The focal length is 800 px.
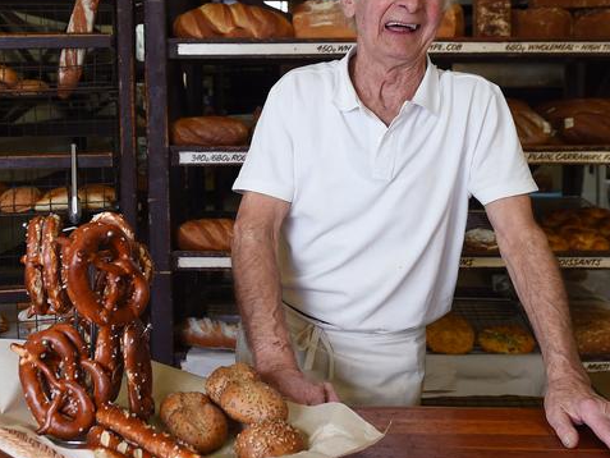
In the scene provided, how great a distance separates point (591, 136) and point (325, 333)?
1.49m

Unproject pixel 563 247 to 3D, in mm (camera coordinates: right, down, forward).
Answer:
(908, 65, 2831)

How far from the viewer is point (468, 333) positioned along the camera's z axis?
2.95 metres

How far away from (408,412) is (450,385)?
1.76 meters

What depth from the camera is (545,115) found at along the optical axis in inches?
119

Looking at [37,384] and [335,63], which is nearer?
[37,384]

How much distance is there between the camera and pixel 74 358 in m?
1.05

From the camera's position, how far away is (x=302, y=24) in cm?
276

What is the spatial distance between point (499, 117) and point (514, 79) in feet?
10.2

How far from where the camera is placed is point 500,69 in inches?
187

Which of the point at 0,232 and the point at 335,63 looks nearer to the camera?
the point at 335,63

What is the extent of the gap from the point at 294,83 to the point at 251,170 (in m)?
0.22

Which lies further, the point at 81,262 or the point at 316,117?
the point at 316,117

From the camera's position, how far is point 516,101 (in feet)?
9.86

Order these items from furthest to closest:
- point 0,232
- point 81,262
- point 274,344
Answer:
point 0,232 > point 274,344 > point 81,262

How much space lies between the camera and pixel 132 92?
2684 mm

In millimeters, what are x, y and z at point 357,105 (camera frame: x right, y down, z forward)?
(115, -271, 1753)

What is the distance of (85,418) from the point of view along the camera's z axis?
1030mm

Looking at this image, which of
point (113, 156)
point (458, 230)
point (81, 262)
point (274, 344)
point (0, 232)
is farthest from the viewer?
point (0, 232)

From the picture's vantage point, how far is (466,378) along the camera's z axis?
299cm

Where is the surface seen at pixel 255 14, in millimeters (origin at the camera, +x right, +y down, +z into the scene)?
(-172, -737, 2735)

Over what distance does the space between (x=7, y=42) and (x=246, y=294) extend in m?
1.36

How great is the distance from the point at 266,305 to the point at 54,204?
143 cm
